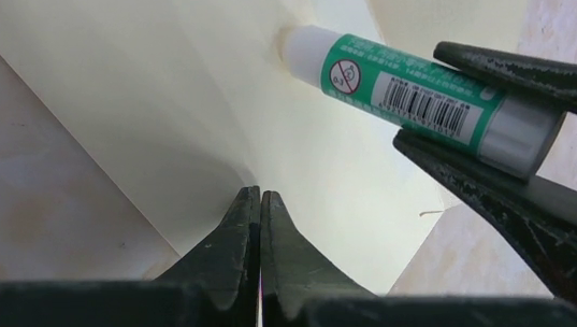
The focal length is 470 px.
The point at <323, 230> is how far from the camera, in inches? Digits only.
7.1
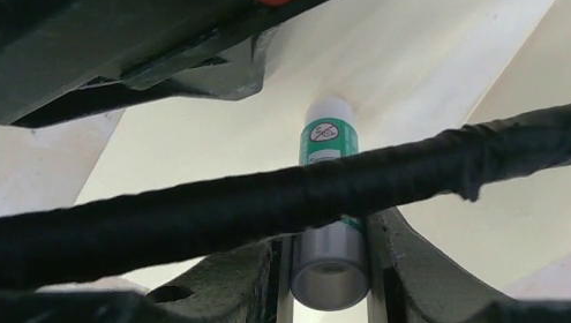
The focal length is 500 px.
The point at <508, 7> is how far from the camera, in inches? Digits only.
6.7
